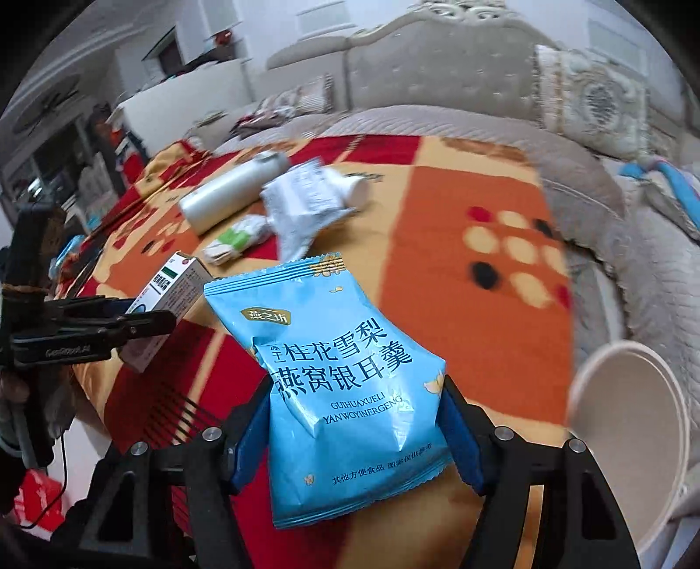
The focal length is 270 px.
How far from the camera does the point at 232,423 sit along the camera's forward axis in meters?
0.079

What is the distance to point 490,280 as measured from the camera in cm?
20.1

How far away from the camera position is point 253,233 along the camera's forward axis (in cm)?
27.6

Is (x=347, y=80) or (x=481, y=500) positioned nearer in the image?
(x=481, y=500)

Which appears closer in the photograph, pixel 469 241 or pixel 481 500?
pixel 481 500

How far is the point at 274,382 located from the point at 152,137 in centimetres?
199.7

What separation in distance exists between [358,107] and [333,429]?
185.7 cm

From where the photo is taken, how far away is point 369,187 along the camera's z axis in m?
0.282

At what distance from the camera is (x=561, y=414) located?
0.414 ft

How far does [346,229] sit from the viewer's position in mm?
277

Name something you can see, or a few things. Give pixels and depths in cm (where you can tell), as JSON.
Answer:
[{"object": "blue snack packet", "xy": [345, 381], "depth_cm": 10.0}, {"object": "beige bin", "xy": [630, 446]}]

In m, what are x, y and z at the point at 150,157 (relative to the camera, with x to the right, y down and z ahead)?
(-1.305, -0.990, 1.162)

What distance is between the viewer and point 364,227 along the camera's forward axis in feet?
0.898

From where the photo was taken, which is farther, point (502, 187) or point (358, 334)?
point (502, 187)

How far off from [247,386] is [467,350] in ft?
0.511

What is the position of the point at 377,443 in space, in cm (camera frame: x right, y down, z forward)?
(0.9, 4.6, 8.5)

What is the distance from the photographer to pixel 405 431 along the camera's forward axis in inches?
3.48

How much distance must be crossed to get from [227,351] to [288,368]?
0.431ft
